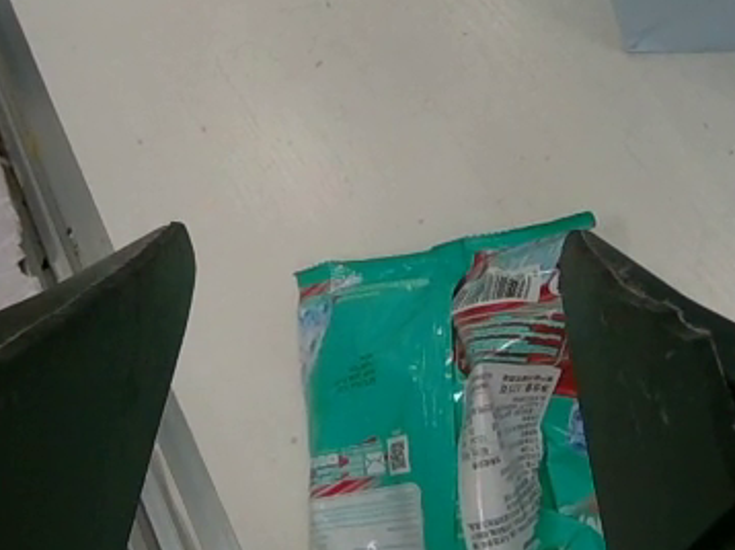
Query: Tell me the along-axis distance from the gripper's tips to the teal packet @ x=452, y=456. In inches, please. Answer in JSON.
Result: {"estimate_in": 0.3}
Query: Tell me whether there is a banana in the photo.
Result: No, there isn't.
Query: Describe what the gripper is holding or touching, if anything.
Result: The gripper's jaws are open around part of a teal packet, but it isn't clear whether they are touching it.
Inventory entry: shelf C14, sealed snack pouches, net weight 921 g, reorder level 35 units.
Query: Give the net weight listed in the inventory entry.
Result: The listed net weight is 921 g.
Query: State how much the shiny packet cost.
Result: The photo doesn't show what the packet cost, so I can't tell.
